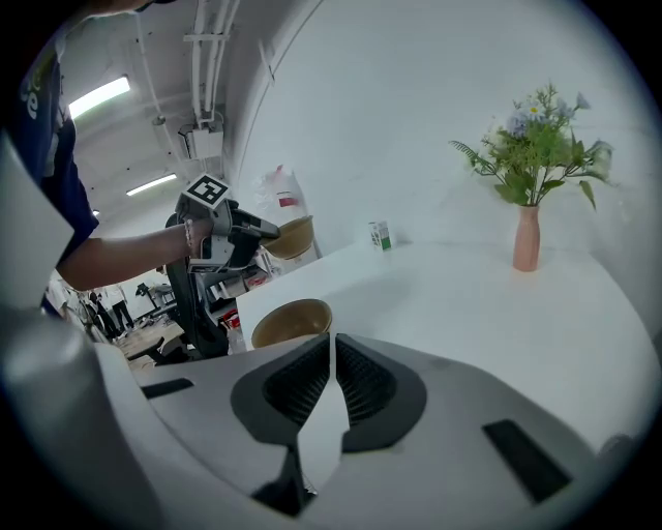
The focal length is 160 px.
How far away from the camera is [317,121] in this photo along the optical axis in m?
0.66

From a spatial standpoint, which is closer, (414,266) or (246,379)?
(246,379)

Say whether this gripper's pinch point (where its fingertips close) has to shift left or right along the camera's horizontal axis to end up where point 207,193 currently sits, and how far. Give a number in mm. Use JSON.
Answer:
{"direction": "left", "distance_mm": 198}

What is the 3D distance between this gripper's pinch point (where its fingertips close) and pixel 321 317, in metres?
0.13

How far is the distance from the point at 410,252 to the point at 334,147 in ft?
1.98

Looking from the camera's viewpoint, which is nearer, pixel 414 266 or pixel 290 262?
pixel 414 266

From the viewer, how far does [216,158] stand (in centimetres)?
311.9

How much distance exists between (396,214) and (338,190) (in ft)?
1.12

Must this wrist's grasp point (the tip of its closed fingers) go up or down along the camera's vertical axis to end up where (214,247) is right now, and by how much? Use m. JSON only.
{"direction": "up", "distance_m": 0.072}

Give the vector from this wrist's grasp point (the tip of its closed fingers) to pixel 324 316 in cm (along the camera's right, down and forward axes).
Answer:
(-0.7, 3.1, 11.8)

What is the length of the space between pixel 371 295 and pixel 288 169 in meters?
1.12

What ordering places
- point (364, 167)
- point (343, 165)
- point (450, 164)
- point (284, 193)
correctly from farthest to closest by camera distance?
point (284, 193) → point (343, 165) → point (364, 167) → point (450, 164)

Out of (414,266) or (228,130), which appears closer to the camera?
(414,266)

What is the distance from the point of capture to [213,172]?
363.5 centimetres

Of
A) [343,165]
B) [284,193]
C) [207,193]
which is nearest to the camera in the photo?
[207,193]

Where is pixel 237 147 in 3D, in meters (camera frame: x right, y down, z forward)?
(-1.660, -1.943, 2.100)

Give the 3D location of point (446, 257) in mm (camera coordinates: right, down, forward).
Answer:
(306, -8, 372)

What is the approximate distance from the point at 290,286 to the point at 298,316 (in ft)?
0.81

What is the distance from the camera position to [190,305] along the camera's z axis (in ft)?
2.35

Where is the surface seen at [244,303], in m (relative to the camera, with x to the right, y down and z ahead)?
(-0.277, 0.136, 0.440)

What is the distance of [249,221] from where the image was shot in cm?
26.7

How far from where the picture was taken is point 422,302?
0.25 metres

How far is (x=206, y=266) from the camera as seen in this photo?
0.658 ft

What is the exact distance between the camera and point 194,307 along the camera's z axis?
0.76 meters

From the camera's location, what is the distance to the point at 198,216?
20.6 cm

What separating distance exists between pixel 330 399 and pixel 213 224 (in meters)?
0.29

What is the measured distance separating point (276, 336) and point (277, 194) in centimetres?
100.4
